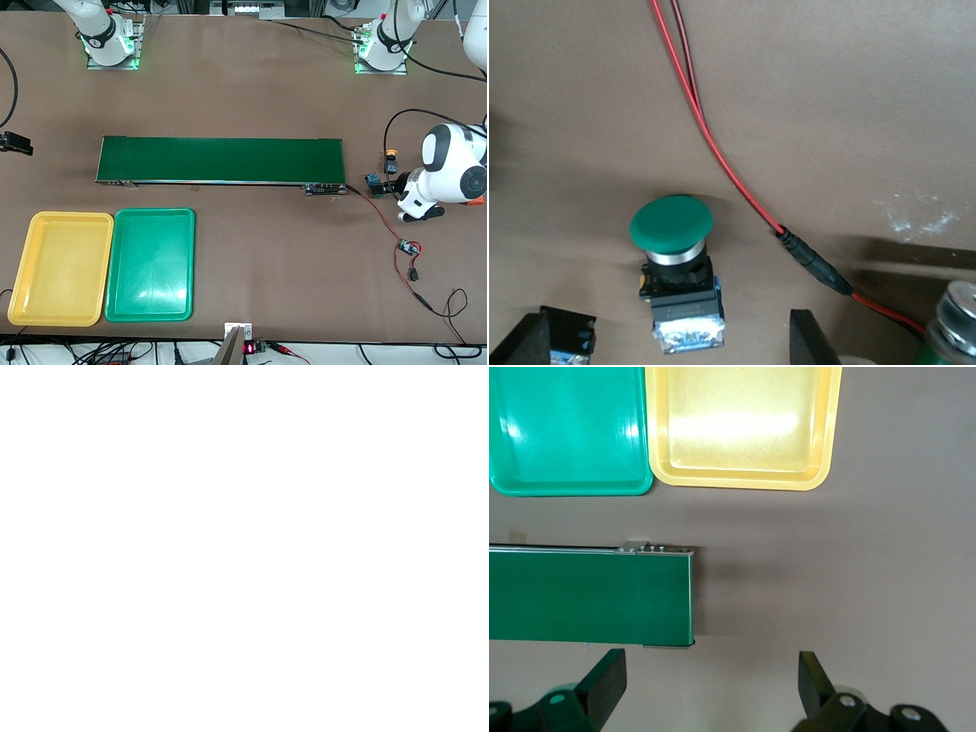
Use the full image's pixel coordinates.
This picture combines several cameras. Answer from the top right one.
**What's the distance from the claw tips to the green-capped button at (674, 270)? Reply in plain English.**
About 28 millimetres straight-line.

